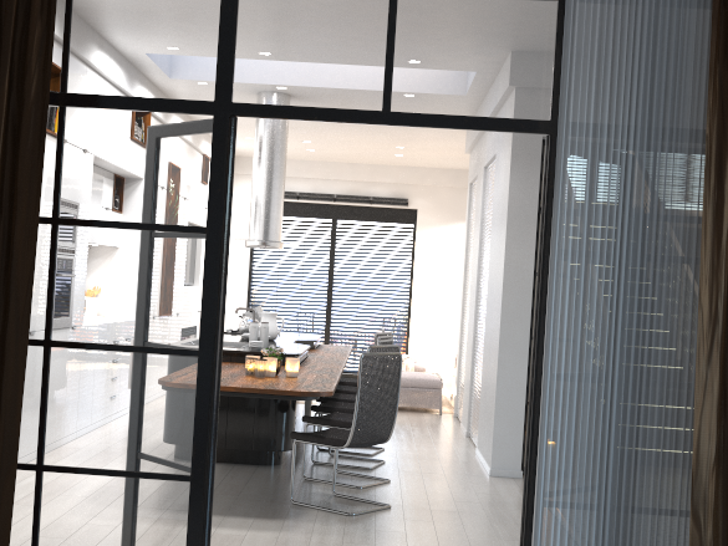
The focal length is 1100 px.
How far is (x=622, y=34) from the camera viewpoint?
4.31m

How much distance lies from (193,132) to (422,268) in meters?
12.6

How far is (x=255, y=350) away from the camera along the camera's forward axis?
27.9 ft

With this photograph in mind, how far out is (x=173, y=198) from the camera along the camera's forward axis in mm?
4589

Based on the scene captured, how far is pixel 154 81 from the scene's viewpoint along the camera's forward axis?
460 cm

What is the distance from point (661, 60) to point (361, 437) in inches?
134

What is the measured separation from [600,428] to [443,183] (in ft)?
42.5

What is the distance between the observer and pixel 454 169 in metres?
17.1

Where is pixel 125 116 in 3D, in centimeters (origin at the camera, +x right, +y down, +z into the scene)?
(-100, -65, 460)

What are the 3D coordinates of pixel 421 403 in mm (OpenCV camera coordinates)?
(666, 1528, 12885)

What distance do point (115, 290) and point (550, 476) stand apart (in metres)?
1.93

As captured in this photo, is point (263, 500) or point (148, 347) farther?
point (263, 500)

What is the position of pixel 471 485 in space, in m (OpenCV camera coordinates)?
(0.79, 1.58, 8.21)

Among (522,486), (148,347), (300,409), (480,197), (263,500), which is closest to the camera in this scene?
(148,347)

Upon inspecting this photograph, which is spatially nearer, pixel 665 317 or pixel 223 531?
pixel 665 317

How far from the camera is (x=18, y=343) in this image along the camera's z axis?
4182mm

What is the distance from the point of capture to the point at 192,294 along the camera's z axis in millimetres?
4580

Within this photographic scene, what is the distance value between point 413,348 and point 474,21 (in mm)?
12711

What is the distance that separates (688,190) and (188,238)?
2013 millimetres

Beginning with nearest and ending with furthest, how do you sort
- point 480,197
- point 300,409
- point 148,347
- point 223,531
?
point 148,347 → point 223,531 → point 300,409 → point 480,197

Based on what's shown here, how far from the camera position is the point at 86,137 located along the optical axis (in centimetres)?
459

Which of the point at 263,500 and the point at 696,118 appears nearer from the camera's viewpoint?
the point at 696,118

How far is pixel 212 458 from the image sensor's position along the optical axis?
14.9 ft
